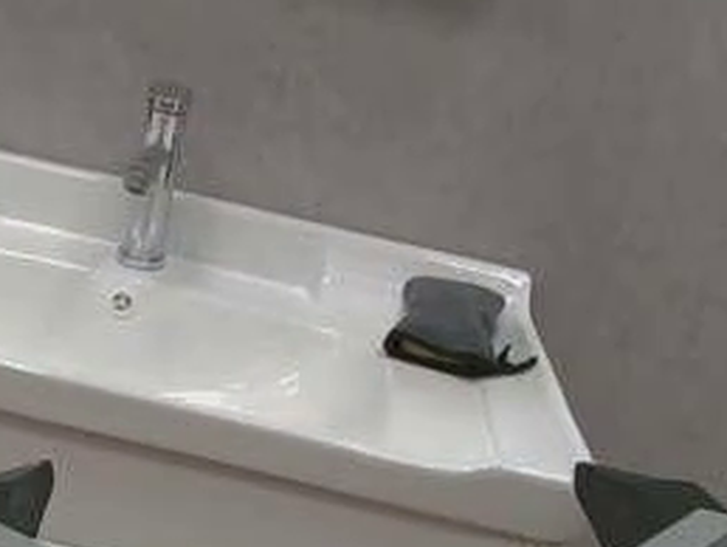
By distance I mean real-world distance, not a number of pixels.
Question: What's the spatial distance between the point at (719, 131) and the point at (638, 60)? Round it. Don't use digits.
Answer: Eleven centimetres.

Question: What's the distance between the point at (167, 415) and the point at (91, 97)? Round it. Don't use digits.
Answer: Fifty-four centimetres.

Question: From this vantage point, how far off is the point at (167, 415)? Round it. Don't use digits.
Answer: Seventy-three centimetres.

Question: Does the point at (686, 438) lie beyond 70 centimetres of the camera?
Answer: Yes.

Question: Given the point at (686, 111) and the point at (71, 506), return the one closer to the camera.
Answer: The point at (71, 506).

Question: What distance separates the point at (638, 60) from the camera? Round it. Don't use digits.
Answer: One hundred fifteen centimetres.

